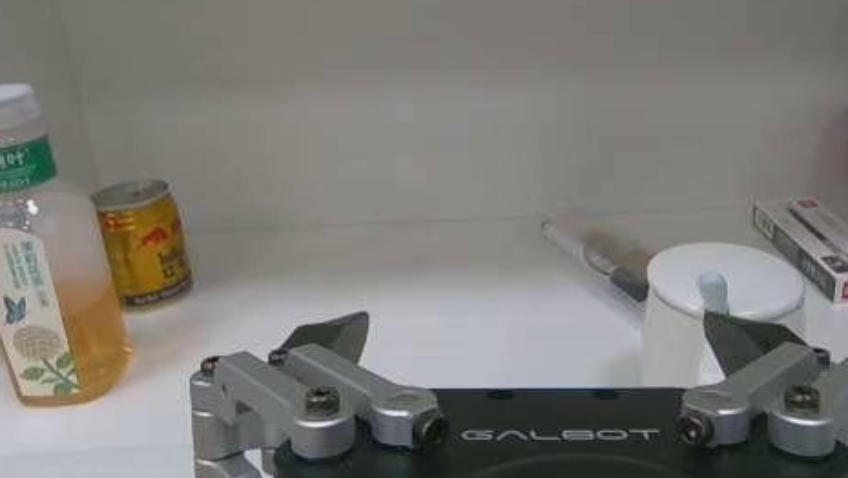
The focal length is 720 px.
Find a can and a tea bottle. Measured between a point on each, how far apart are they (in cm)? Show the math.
Can: pixel (143, 243), depth ≈ 55.4 cm
Tea bottle: pixel (24, 263), depth ≈ 42.7 cm
Difference in the image plane ≈ 0.8 cm
Depth difference = 55.4 - 42.7 = 12.7 cm
Distance = sqrt(difference in the image plane^2 + depth difference^2) = sqrt(0.8^2 + 12.7^2) = 12.7 cm
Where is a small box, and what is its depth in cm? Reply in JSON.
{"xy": [827, 247], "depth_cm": 58.1}
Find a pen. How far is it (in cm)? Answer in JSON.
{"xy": [589, 250], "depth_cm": 60.6}
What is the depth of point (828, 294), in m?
0.55
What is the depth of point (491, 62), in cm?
66.4
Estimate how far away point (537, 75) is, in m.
0.67
